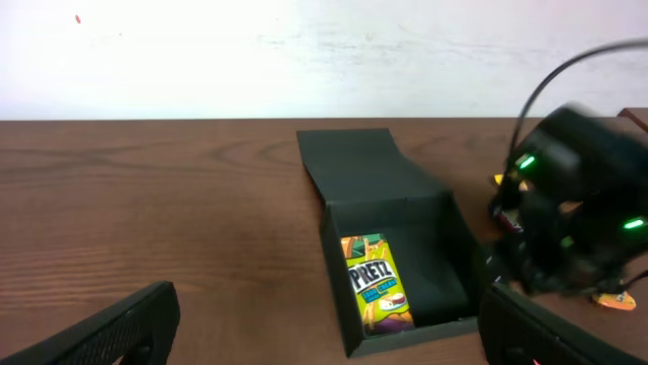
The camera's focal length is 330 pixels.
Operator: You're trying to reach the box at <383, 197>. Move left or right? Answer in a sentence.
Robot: Measured against the claw, the box at <383, 197> lies right.
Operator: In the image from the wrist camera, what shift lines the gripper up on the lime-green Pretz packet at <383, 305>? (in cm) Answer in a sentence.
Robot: To point right at the lime-green Pretz packet at <383, 305>, I need to shift 7.3cm right and 25.3cm down.
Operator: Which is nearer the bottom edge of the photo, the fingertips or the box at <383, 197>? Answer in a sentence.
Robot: The fingertips are closer to the bottom edge than the box at <383, 197>.
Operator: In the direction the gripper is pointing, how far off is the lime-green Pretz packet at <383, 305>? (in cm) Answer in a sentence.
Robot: The lime-green Pretz packet at <383, 305> lies ahead of the gripper tips, along the gripper axis, by 23.8cm.
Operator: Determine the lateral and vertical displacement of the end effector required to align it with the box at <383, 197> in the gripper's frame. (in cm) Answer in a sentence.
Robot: The in-plane displacement from the gripper axis to the box at <383, 197> amounts to 8.3cm right and 15.7cm down.
